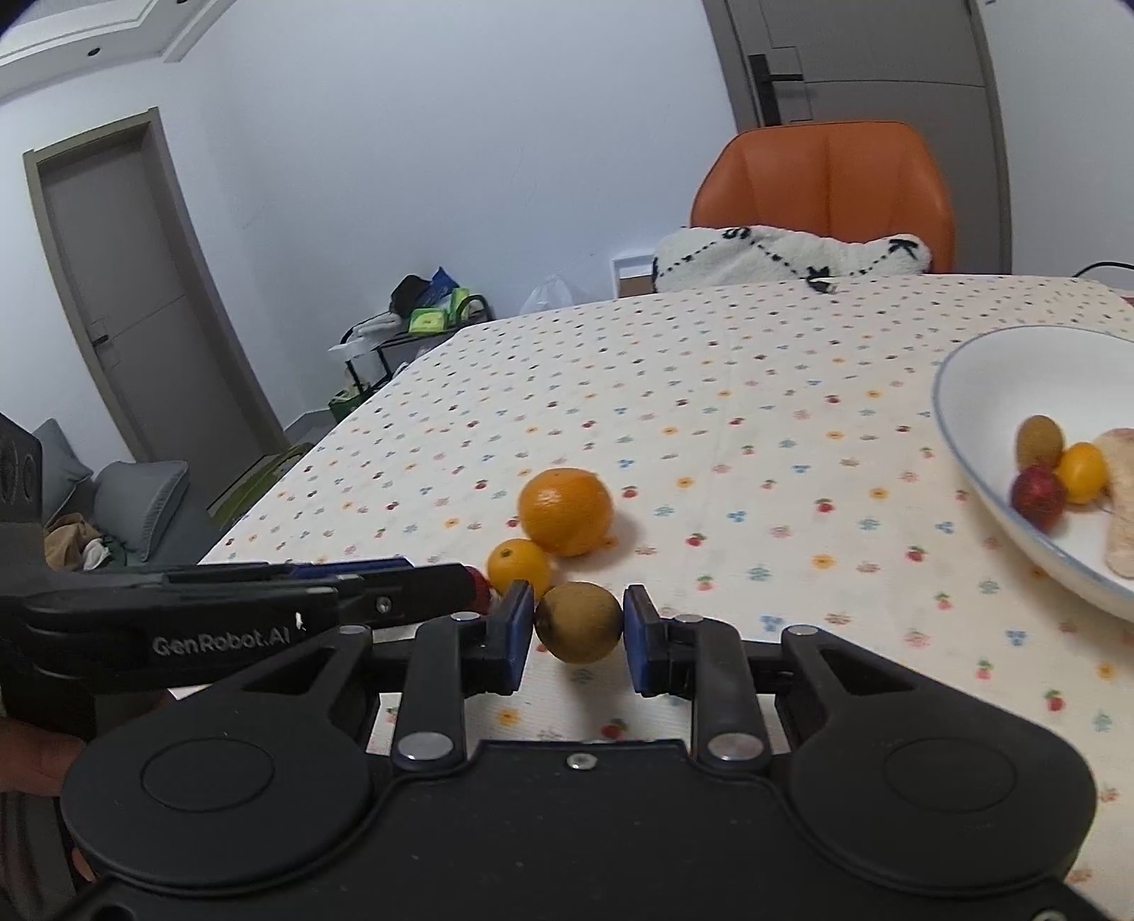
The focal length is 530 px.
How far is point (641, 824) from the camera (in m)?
0.045
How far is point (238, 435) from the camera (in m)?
2.335
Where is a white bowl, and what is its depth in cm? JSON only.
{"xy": [1010, 375], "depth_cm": 19.4}
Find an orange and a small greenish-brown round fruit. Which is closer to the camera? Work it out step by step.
Orange: at (565, 503), depth ≈ 20.3 cm
Small greenish-brown round fruit: at (576, 615), depth ≈ 12.6 cm
Comparison: 12.6 < 20.3
Closer: small greenish-brown round fruit
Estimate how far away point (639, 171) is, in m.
1.471
